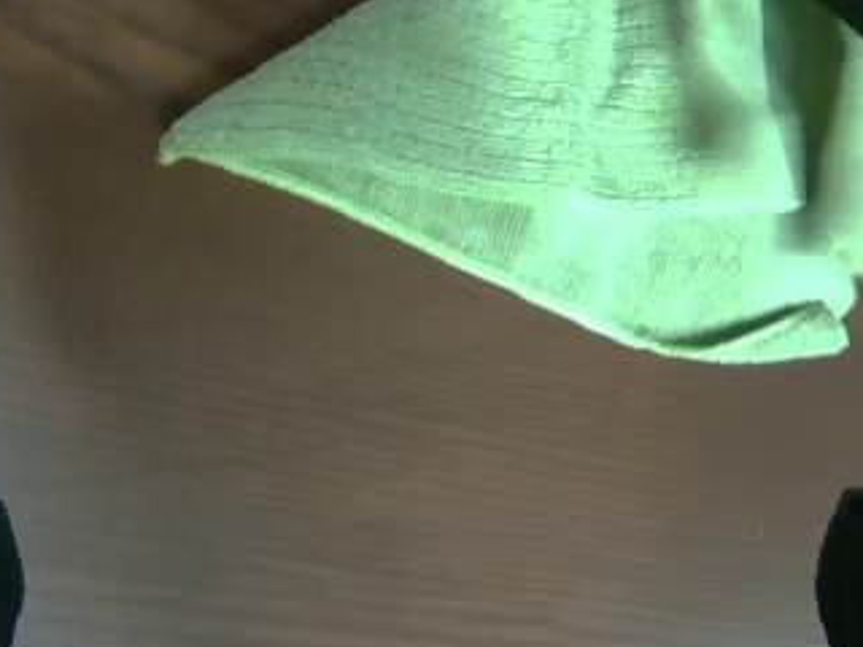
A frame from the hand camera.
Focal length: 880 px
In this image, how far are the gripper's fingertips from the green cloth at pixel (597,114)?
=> 25.5 centimeters
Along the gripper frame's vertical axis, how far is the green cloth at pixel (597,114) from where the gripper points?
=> down: 3.5 centimeters
